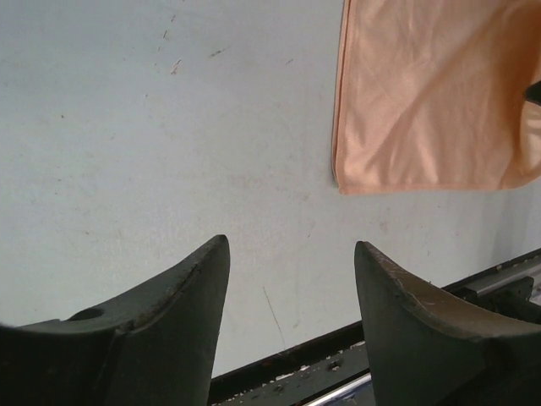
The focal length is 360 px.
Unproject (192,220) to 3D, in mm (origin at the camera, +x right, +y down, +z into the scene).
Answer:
(-57, 13, 271)

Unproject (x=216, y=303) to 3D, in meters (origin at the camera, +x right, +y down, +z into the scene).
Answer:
(-0.019, 0.036, 0.130)

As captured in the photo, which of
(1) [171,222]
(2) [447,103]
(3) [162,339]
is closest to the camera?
(3) [162,339]

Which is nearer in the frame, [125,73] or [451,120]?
[125,73]

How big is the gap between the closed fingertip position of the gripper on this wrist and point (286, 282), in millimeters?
189

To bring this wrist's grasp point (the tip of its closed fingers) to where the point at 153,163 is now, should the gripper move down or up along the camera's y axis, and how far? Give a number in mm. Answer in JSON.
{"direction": "up", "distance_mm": 45}

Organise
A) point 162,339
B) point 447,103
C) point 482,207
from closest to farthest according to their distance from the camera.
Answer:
point 162,339
point 447,103
point 482,207

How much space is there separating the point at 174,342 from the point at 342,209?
276mm

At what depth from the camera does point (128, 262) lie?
0.836 ft

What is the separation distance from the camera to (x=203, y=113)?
10.15 inches

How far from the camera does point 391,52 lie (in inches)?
13.08

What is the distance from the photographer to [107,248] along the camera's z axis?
0.806ft

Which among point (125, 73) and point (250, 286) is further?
point (250, 286)

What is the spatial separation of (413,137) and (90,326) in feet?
1.21

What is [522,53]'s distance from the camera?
0.44 meters

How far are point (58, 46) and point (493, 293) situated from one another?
60.4 centimetres

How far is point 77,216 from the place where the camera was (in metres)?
0.23

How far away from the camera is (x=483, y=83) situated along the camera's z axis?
413 mm

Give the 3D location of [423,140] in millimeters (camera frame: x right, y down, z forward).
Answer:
(164, -67, 381)

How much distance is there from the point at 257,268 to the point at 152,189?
0.365 feet

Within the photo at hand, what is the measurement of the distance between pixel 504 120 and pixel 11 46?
0.51 metres

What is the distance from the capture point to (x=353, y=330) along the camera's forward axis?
0.40m

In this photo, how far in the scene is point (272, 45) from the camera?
0.892 ft

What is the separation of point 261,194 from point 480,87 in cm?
30.9

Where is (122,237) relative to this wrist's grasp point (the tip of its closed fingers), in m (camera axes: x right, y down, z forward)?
(-0.106, 0.005, 0.100)

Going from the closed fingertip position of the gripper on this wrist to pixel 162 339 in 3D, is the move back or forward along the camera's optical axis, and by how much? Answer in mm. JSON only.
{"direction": "back", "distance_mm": 71}

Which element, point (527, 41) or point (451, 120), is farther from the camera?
point (527, 41)
